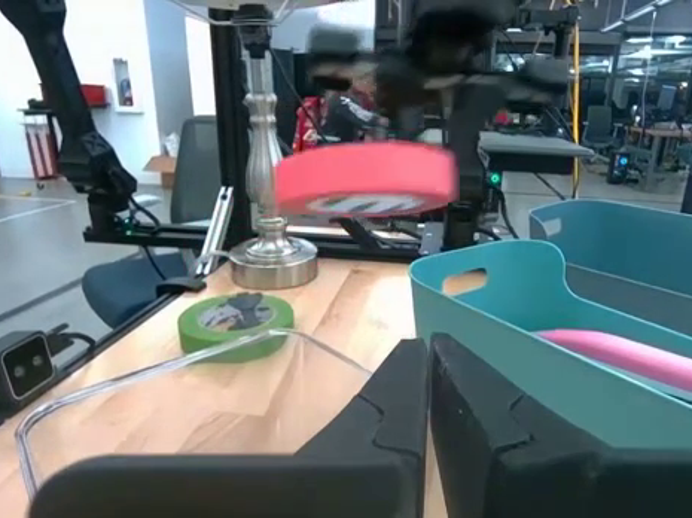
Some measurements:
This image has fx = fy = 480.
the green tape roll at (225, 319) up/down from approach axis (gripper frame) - 7 inches down
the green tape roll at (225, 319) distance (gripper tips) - 17 inches
